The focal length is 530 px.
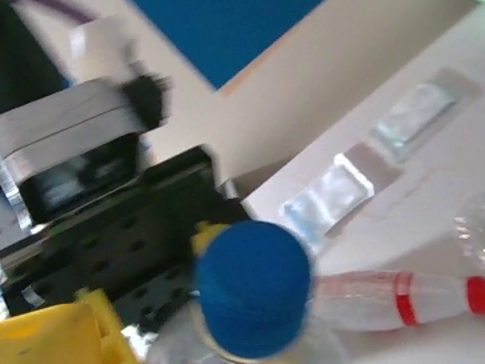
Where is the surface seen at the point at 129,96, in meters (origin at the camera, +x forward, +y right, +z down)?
(0.172, -0.036, -0.028)

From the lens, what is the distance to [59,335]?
0.085 m

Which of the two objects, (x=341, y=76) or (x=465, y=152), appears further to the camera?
(x=341, y=76)

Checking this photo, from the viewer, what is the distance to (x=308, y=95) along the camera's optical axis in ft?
2.516

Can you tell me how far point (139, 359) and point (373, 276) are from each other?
312 mm

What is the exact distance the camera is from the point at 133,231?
0.218 meters

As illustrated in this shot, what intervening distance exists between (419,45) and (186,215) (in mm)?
648

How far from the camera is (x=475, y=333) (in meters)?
0.424

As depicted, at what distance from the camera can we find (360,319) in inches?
18.62

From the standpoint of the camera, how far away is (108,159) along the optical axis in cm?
17.2

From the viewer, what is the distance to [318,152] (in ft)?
2.343

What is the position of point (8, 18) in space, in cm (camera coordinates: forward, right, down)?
(22.3, -9.7, -6.9)

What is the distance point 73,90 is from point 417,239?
0.429 m

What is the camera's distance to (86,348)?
0.313ft

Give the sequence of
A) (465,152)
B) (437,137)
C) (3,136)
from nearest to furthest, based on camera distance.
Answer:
1. (3,136)
2. (465,152)
3. (437,137)

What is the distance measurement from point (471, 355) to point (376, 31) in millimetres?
478

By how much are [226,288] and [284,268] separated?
1.4cm

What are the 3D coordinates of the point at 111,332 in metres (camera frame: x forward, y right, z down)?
(0.189, -0.045, 0.051)

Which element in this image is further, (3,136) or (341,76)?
(341,76)

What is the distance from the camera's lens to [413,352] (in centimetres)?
45.1

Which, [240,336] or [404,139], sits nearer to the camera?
[240,336]

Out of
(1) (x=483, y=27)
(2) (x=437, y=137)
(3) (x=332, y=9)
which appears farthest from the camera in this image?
(3) (x=332, y=9)

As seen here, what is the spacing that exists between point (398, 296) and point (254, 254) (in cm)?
35.1
